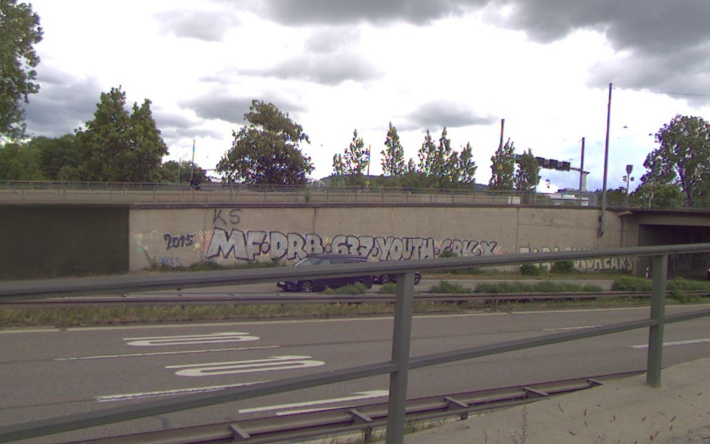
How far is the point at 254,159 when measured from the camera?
47922 mm

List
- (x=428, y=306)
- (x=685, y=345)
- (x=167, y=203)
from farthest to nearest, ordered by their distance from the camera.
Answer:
(x=167, y=203) > (x=428, y=306) > (x=685, y=345)

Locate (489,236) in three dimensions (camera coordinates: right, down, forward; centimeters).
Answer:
(1119, 114, 5286)

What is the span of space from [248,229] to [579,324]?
20136 millimetres

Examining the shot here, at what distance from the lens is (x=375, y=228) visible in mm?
44383

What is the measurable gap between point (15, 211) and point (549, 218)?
45859 mm

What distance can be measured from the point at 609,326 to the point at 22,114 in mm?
39102

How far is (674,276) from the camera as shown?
40.9m

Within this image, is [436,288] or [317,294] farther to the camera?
[436,288]

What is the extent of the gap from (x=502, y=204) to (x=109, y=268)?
36.3 meters

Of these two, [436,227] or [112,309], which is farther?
[436,227]

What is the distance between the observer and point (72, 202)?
100 feet

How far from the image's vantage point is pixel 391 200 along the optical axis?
45.1 meters

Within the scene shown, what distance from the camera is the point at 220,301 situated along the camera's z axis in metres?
21.1

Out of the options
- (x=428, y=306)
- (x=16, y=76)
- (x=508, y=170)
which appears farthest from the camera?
(x=508, y=170)

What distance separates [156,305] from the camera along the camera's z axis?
761 inches

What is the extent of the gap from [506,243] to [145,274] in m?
33.6

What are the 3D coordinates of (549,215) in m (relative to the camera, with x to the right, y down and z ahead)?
(17.73, -0.68, 58.27)

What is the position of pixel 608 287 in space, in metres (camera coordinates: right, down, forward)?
(14.09, 3.52, 36.00)

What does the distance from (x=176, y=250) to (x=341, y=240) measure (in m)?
12.3

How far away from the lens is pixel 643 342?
2196 cm

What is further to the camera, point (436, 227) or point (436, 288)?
point (436, 227)

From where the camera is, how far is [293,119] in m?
52.0
